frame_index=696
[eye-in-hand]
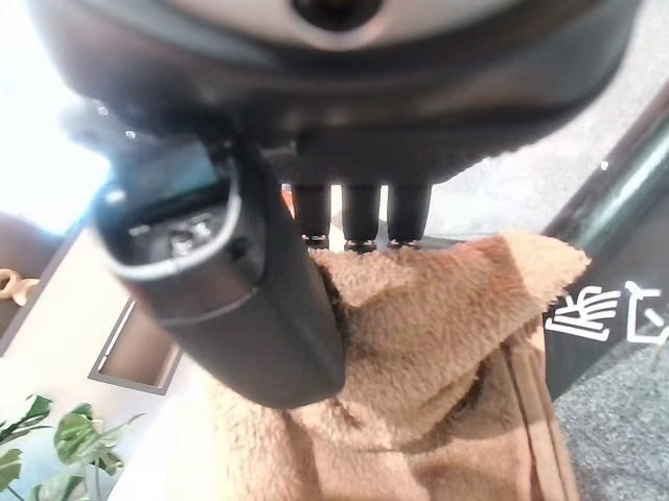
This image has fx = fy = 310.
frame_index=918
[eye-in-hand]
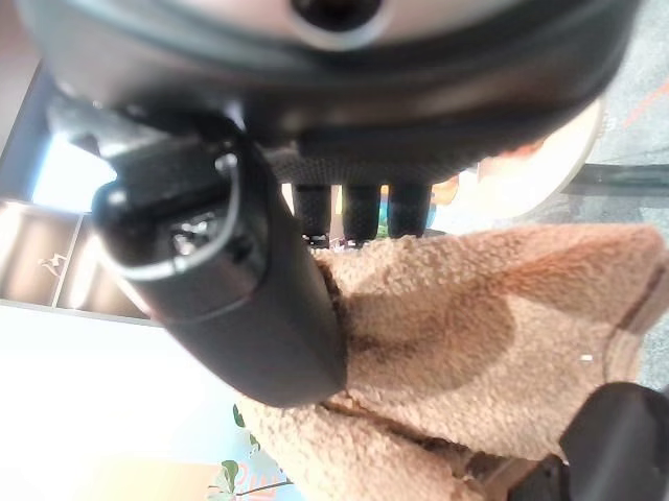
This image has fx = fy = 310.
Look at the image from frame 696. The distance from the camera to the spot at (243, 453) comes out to 3.8 in.
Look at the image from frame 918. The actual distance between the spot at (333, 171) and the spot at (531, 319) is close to 2.8 in.
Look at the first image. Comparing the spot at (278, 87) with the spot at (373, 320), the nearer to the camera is the spot at (278, 87).
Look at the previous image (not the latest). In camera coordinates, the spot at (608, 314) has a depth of 5.4 in.
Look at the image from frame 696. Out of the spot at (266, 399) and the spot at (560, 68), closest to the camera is the spot at (560, 68).
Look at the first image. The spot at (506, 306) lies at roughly 3.3 in from the camera.
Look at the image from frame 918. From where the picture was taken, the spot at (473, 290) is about 3.5 in away.
